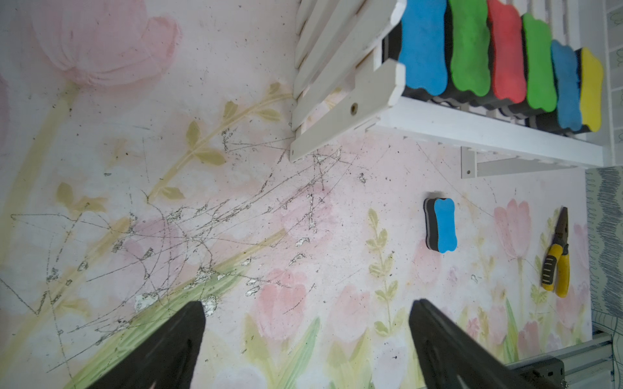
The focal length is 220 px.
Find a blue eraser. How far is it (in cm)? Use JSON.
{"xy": [438, 207], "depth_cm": 30.7}
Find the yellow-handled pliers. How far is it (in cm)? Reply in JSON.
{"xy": [556, 257], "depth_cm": 40.8}
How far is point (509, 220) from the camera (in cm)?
38.8
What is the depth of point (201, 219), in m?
0.224
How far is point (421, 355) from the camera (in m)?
0.089
